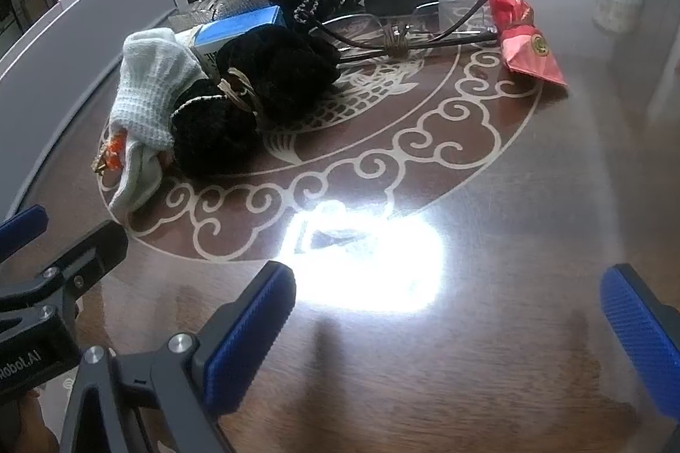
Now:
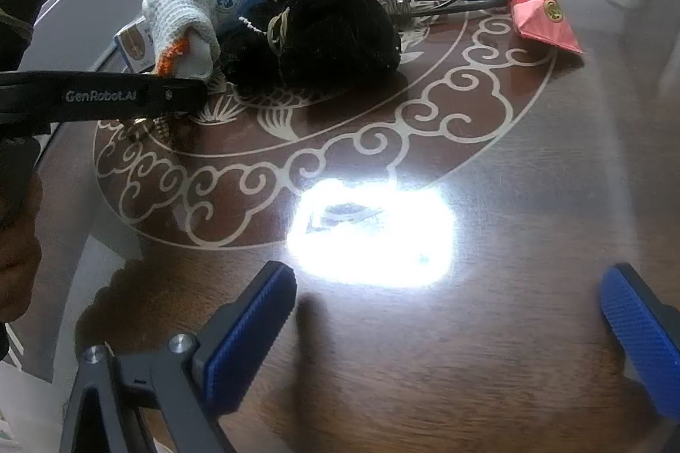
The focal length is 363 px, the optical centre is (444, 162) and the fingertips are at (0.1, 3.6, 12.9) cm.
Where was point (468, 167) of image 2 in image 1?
[459, 191]
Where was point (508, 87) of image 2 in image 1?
[497, 118]
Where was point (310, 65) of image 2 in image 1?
[311, 94]
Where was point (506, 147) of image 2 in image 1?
[494, 173]
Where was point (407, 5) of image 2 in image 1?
[403, 38]
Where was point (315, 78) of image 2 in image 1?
[317, 106]
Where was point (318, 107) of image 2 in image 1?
[320, 133]
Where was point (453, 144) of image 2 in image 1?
[446, 170]
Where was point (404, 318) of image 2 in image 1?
[402, 326]
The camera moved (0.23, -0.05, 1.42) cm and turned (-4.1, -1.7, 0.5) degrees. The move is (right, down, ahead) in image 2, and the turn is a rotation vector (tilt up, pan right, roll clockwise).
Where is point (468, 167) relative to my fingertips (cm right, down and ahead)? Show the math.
Same point in image 1: (459, 191)
Lens distortion: small
Corrected for the turn = (459, 191) rotated by (4.1, 1.7, -0.5) degrees = (470, 165)
Disparity in x = 470 - 468 = 2 px, too small to triangulate
Depth ≈ 14.6 cm
Right of the camera = (x - centre x) * depth / focal length = (468 - 444) * 14.6 / 363 = 1.0 cm
Down from the camera = (y - centre y) * depth / focal length = (167 - 162) * 14.6 / 363 = 0.2 cm
Offset = (right, down, depth) - fingertips = (1.0, 0.2, 14.6) - (0.1, 3.6, 12.9) = (0.9, -3.4, 1.7) cm
Would the fingertips close on that exact spot? no
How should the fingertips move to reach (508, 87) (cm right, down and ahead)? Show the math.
Same point in image 1: (497, 118)
Lens distortion: small
Corrected for the turn = (497, 118) rotated by (4.1, 1.7, -0.5) degrees = (508, 91)
Disparity in y = 91 - 87 = 4 px, too small to triangulate
Depth ≈ 17.3 cm
Right of the camera = (x - centre x) * depth / focal length = (508 - 444) * 17.3 / 363 = 3.1 cm
Down from the camera = (y - centre y) * depth / focal length = (87 - 162) * 17.3 / 363 = -3.6 cm
Offset = (right, down, depth) - fingertips = (3.1, -3.6, 17.3) - (0.1, 3.6, 12.9) = (3.0, -7.2, 4.4) cm
Would the fingertips close on that exact spot? no
